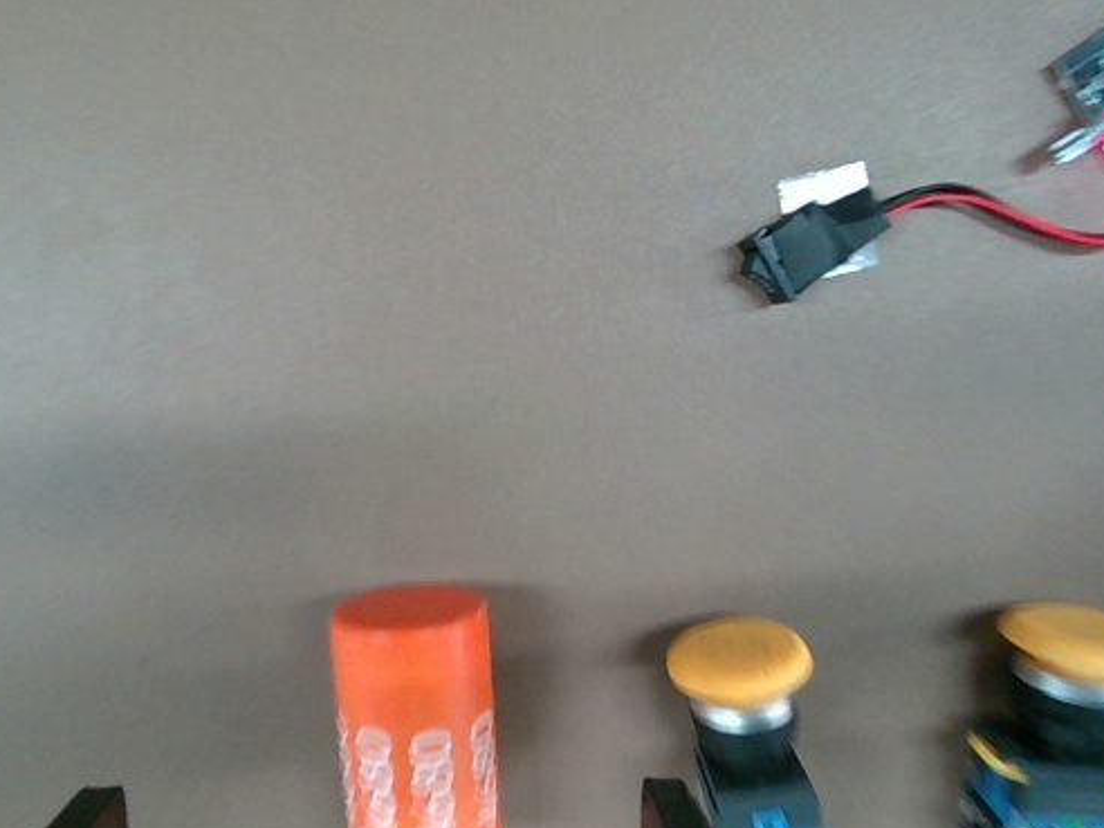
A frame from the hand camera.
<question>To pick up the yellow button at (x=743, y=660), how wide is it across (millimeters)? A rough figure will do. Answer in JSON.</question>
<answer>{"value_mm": 39}</answer>
